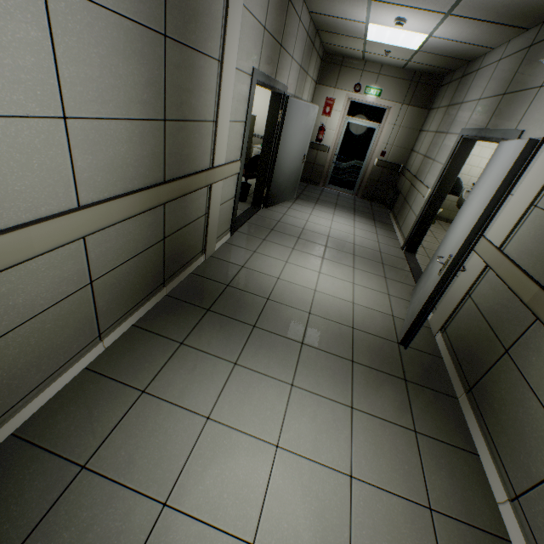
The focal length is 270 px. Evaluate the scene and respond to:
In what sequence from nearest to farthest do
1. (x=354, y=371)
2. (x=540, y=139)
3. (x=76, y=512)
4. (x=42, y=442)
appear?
(x=76, y=512), (x=42, y=442), (x=540, y=139), (x=354, y=371)

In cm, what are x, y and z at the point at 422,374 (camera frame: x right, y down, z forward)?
(145, 99, 264)

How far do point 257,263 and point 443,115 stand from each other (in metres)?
5.28

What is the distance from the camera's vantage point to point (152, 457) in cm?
160

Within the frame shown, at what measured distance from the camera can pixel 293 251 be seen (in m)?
4.34

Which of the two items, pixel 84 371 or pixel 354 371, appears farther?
pixel 354 371

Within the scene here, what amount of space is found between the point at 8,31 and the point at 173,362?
2.01m

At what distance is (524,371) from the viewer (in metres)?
1.93

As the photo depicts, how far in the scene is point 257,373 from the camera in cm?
225

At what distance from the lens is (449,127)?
16.7 feet

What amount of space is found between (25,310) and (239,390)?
4.66ft

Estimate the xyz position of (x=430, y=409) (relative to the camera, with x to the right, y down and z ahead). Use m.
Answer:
(1.35, 1.17, 2.31)

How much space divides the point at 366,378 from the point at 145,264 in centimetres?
220

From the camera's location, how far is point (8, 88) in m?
1.08

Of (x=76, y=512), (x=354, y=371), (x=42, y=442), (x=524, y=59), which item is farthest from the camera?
(x=524, y=59)

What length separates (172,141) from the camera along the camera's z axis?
218cm

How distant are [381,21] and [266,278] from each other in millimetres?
4376

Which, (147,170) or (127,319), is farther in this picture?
(127,319)

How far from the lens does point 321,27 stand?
5.18 m

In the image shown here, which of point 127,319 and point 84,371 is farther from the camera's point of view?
point 127,319

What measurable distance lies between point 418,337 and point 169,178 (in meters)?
3.09

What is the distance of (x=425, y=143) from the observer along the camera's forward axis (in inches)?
249

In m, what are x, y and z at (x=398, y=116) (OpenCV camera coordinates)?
(3.39, -4.18, 7.30)
